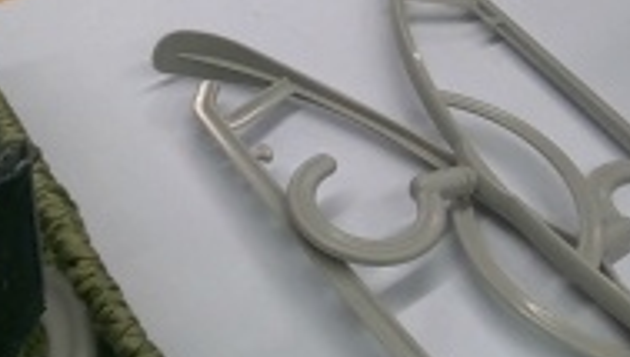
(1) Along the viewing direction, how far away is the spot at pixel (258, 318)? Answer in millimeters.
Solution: about 279 mm
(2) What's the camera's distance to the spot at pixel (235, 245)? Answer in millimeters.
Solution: about 304 mm
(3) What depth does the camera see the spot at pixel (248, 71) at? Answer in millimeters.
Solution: about 373 mm
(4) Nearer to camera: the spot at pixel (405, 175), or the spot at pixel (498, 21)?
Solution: the spot at pixel (405, 175)
